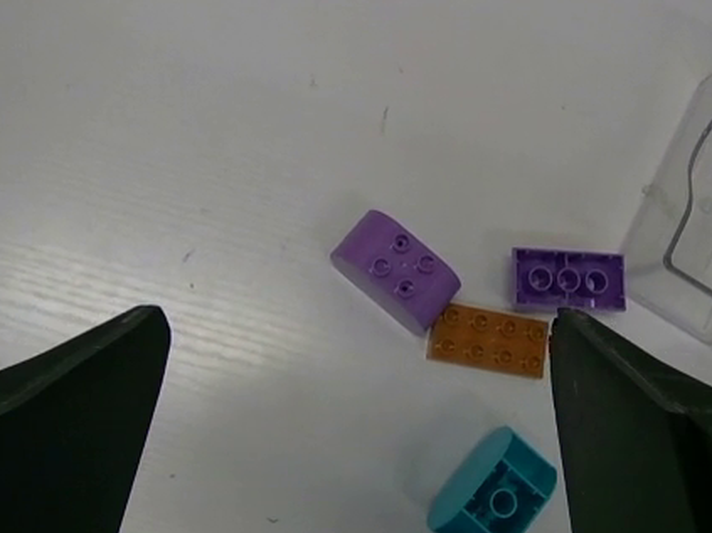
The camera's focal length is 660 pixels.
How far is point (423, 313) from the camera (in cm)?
32.5
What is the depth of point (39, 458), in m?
0.094
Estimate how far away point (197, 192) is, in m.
0.354
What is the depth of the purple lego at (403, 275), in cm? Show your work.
True size: about 5.9 cm
Endpoints: (351, 232), (443, 309)
Size in pixels = sqrt((443 - 351)^2 + (309 - 232)^2) = 120 px
Distance from the camera = focal length * true size / size in pixels = 660 * 5.9 / 120 = 32.5 cm
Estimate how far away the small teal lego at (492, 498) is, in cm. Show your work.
True size: about 4.4 cm
Endpoints: (457, 469), (527, 527)
Size in pixels = sqrt((527 - 457)^2 + (527 - 469)^2) = 91 px
Distance from the camera = focal length * true size / size in pixels = 660 * 4.4 / 91 = 31.9 cm
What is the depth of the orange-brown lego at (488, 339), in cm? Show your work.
True size: about 3.1 cm
Endpoints: (484, 367), (494, 311)
Size in pixels = sqrt((494 - 484)^2 + (367 - 311)^2) = 57 px
Distance from the camera = focal length * true size / size in pixels = 660 * 3.1 / 57 = 35.9 cm
